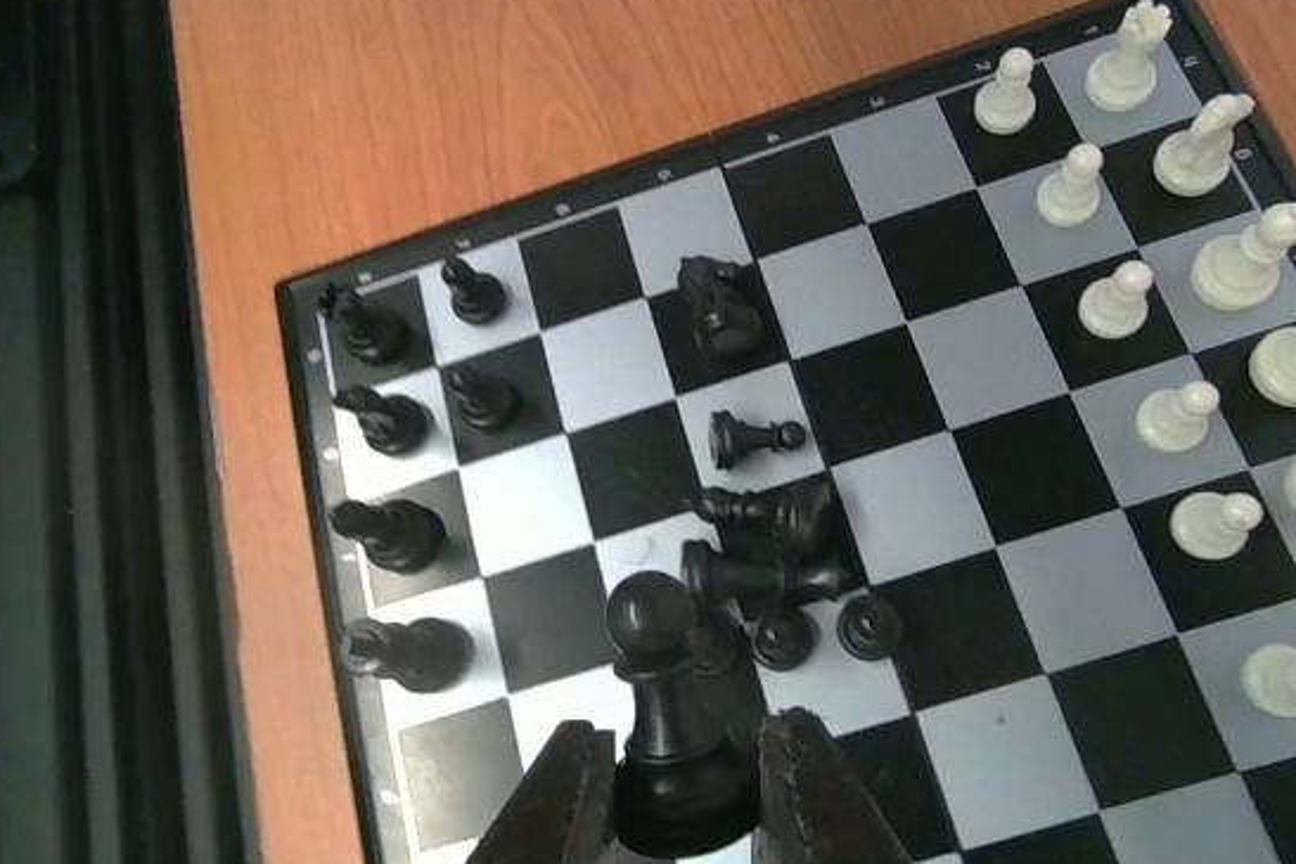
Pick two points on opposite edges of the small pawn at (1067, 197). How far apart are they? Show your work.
True size: about 2.1 cm
Endpoints: (1048, 219), (1102, 160)
Size in pixels = sqrt((1102 - 1048)^2 + (219 - 160)^2) = 80 px
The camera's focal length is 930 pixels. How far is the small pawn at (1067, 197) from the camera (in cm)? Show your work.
Distance from the camera = focal length * true size / size in pixels = 930 * 2.1 / 80 = 24.4 cm
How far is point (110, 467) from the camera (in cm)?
29.9
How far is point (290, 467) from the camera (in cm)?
28.3
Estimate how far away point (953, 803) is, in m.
0.212
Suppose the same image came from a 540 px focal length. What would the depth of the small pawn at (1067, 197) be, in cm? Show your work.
Distance from the camera = focal length * true size / size in pixels = 540 * 2.1 / 80 = 14.2 cm
